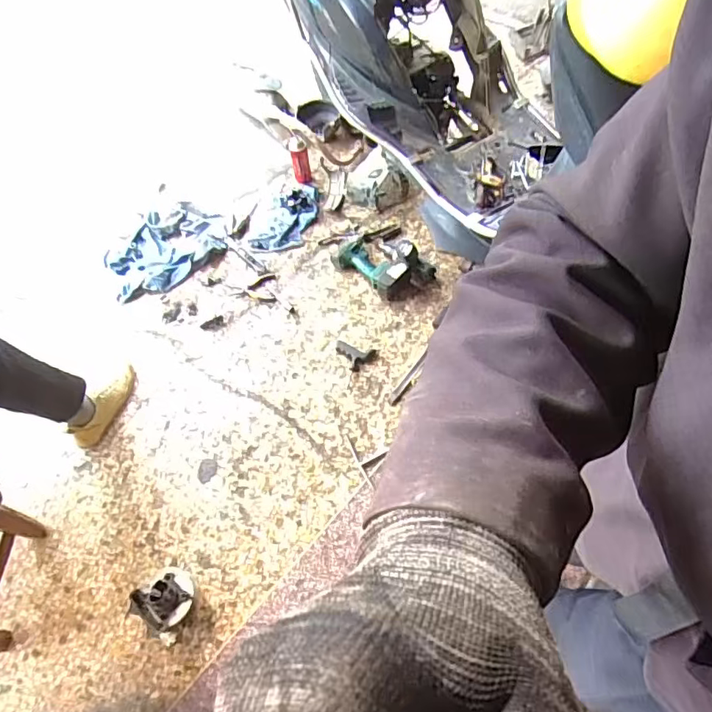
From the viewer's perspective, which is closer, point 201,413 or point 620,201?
point 620,201

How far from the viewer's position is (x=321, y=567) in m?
1.24

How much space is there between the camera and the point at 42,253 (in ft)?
6.17

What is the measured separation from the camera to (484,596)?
130 mm

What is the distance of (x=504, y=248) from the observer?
269 millimetres

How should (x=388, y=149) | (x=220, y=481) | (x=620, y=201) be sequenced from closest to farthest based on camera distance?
(x=620, y=201) < (x=220, y=481) < (x=388, y=149)

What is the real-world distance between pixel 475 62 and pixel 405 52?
286mm

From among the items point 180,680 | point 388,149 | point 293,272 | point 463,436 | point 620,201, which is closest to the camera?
point 463,436

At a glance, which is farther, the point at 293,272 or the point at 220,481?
the point at 293,272

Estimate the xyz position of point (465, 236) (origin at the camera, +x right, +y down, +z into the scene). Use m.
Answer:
(0.361, -0.395, 1.745)

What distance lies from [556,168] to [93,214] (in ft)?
4.90

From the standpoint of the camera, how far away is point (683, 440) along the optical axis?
0.20 m

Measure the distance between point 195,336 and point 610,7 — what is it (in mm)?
1273

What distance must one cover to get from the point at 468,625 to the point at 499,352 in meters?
0.12

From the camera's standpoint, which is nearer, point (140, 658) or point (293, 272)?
point (140, 658)

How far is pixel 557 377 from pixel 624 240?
71mm

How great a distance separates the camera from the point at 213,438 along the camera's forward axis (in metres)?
1.42

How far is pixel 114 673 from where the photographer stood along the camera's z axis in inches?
45.47

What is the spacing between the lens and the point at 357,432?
1.41 m

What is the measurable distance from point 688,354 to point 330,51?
1.55 m

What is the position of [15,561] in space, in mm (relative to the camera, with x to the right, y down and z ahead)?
(-829, 500, 1284)

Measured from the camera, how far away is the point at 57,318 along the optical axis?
5.478 ft

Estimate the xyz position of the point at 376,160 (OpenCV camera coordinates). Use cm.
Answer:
(7.0, -67.3, 182.1)
